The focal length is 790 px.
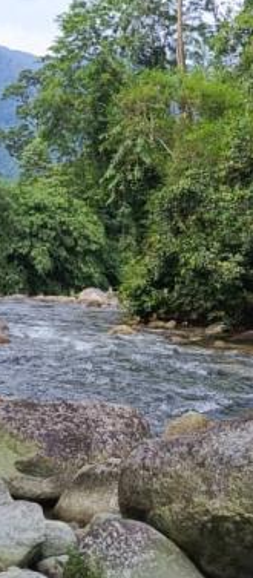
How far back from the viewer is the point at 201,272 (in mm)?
14109

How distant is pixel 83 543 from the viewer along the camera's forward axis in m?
3.60

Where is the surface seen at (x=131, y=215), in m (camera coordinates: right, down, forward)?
(0.14, -2.22, 24.02)

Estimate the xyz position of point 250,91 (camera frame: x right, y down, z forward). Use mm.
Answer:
(2398, -3817, 15319)

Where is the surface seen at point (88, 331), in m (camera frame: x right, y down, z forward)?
(-0.62, 0.70, 12.91)

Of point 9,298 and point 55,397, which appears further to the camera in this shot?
point 9,298

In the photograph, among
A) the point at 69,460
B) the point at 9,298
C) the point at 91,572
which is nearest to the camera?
the point at 91,572

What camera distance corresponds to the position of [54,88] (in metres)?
26.7

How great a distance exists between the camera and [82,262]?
25799mm

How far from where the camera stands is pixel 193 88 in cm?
2113

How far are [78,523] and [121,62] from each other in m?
23.6

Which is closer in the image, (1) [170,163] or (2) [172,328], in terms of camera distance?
(2) [172,328]

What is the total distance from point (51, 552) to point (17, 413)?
1554 mm

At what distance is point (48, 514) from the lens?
14.8ft

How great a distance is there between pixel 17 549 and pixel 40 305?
46.7 feet

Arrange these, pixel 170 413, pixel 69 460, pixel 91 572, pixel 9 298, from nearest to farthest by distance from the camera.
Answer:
pixel 91 572 < pixel 69 460 < pixel 170 413 < pixel 9 298

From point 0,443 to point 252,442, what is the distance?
189cm

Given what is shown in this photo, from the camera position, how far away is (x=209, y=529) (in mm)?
3476

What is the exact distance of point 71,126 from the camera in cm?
2688

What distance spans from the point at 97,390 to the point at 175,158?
12045mm

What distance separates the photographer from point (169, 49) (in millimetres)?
27945

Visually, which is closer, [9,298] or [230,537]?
[230,537]

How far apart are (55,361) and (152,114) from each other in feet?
44.5
